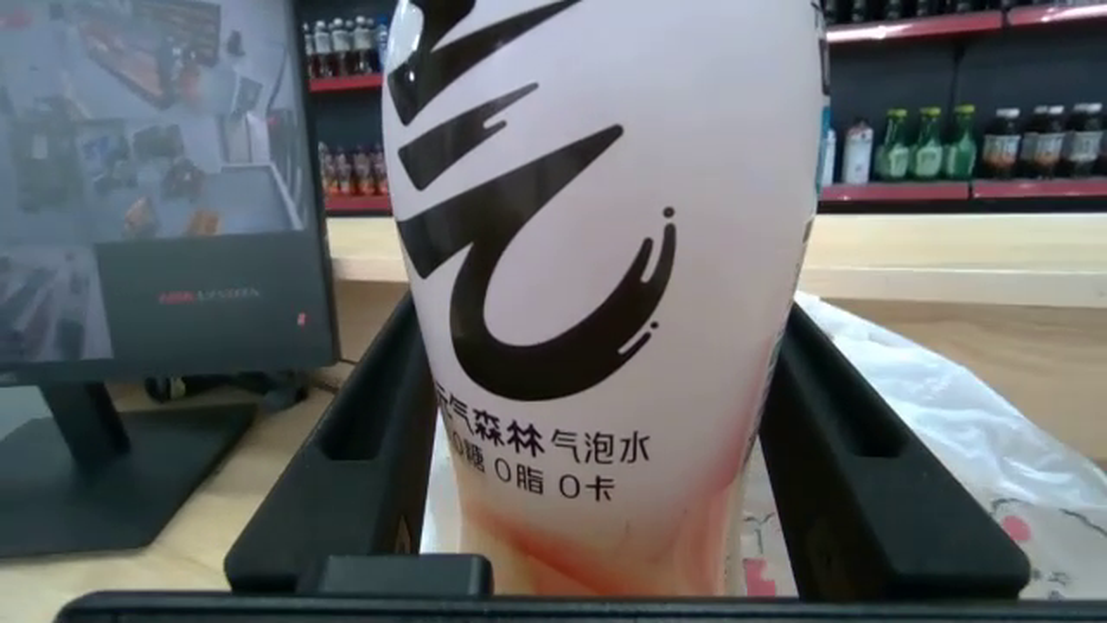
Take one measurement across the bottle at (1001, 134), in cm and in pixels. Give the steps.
Actual size ≈ 18.7 cm
Edge pixels: (997, 179), (1004, 110)
Size in the image = sqrt((1004 - 997)^2 + (179 - 110)^2) = 69 px
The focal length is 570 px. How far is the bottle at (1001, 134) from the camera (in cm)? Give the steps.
Distance = focal length * actual size / size in the image = 570 * 18.7 / 69 = 154.5 cm
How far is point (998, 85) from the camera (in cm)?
156.2
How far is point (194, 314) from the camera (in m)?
0.424
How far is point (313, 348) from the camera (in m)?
0.428
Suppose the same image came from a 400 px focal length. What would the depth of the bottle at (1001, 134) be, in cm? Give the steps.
Distance = focal length * actual size / size in the image = 400 * 18.7 / 69 = 108.4 cm
